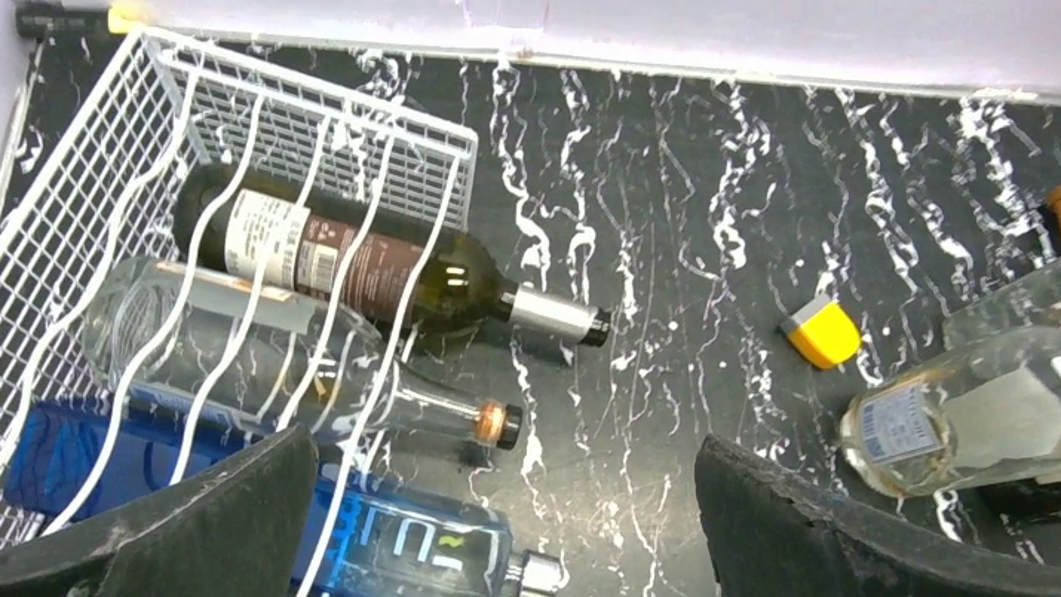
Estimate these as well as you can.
Prompt: Which half of the photo would you search to find the small yellow block near (821, 330), right or left?
[1] right [2] left
Response: [1]

Prompt: Trimming the picture from its left side, which would disappear sooner: the bottle near (463, 293) or the small yellow block near (821, 330)?
[1] the bottle [2] the small yellow block
Response: [1]

